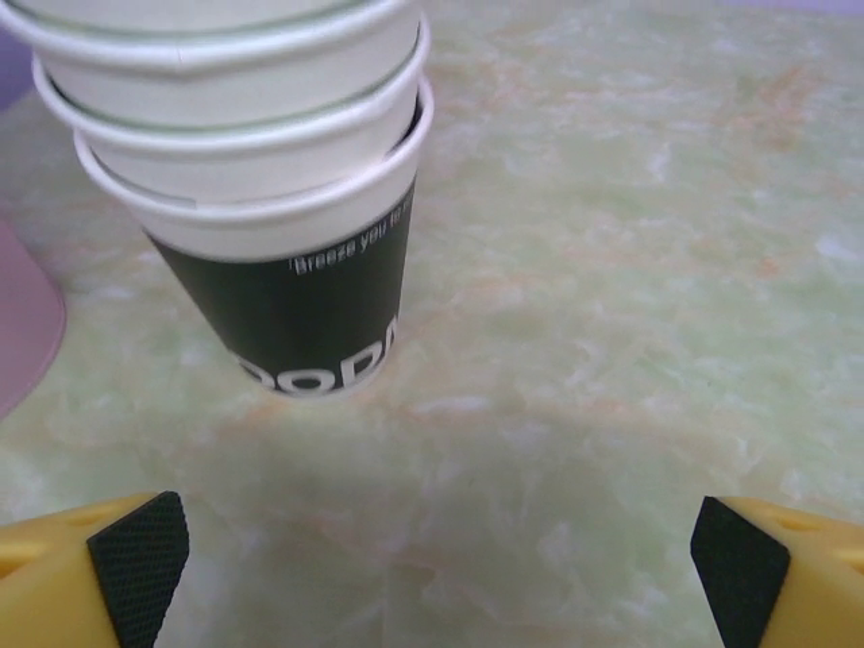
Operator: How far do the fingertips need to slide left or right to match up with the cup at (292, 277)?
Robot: To line the gripper up with the cup at (292, 277), it needs to move 0.038 meters left.
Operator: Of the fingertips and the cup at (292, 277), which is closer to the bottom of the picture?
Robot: The fingertips are closer to the bottom edge than the cup at (292, 277).
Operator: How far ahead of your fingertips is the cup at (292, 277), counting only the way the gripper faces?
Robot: The gripper's remaining advance to be level with the cup at (292, 277) is 0.055 meters.
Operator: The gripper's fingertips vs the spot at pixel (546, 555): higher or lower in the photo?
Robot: The gripper's fingertips are higher in the photo.
